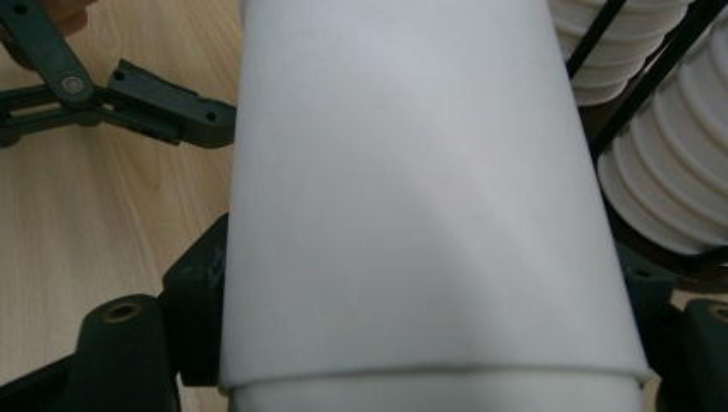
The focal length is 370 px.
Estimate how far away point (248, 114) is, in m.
0.08
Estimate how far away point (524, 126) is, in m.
0.07
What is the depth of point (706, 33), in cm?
13.2
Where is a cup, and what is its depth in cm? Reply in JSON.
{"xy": [421, 213], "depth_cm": 6.0}
